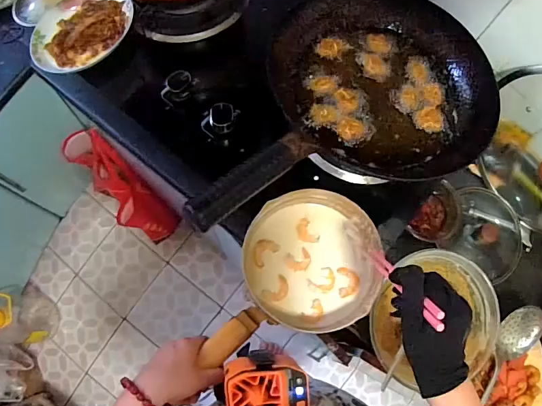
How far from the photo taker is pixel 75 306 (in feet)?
4.40

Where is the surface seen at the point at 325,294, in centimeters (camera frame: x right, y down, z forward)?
(7.4, 12.4, 55.6)

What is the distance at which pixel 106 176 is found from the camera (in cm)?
106.0

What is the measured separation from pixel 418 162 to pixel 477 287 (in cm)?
23.8

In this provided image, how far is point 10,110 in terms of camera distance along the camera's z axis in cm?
84.5

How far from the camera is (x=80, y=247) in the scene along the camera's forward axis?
1.41m

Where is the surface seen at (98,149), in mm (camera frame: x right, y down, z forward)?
(-448, -152, 1027)

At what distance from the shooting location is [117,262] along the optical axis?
1397mm

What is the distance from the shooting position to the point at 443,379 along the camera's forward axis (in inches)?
14.45

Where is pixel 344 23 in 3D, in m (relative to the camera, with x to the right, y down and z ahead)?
(0.104, -0.279, 0.598)

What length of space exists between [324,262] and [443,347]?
233 mm

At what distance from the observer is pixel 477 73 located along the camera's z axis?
0.53m

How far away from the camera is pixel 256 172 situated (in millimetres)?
418

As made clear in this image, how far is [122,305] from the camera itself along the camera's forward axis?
1.35 meters
